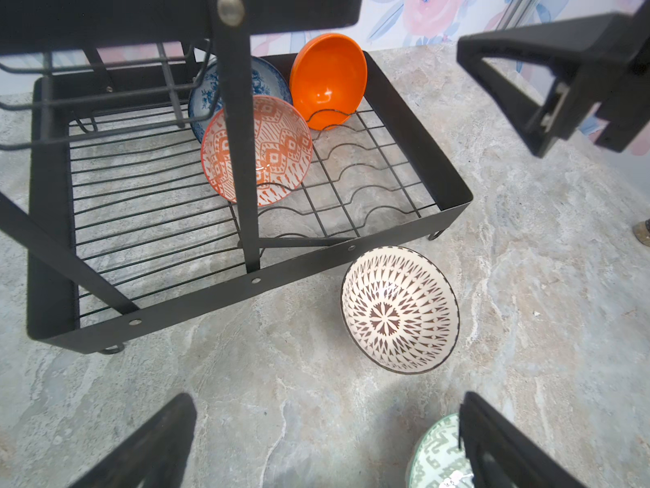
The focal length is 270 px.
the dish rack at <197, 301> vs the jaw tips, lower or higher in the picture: Higher.
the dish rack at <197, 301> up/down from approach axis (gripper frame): 5.0 centimeters down.
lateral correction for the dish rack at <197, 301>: Left.
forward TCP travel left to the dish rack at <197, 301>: 12.5 centimeters.
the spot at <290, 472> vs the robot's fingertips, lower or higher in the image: Lower.
